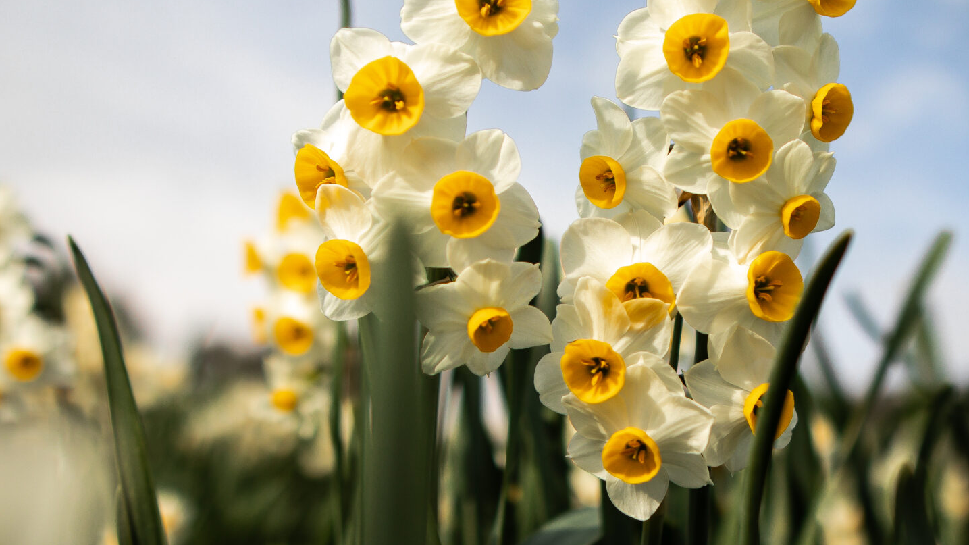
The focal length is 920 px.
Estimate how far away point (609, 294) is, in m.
0.184
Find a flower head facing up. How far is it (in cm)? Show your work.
Location: (462, 198)
Edges: (389, 174), (538, 224)
Size in pixels = sqrt((538 - 389)**2 + (224 - 174)**2) = 157 px
Actual size ~ 3.2 cm
Distance from the camera = focal length * actual size / size in pixels = 920 * 3.2 / 157 = 18.8 cm
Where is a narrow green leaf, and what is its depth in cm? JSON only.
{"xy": [135, 483], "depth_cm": 23.2}
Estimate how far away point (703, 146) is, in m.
0.187
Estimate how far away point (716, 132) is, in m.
0.185
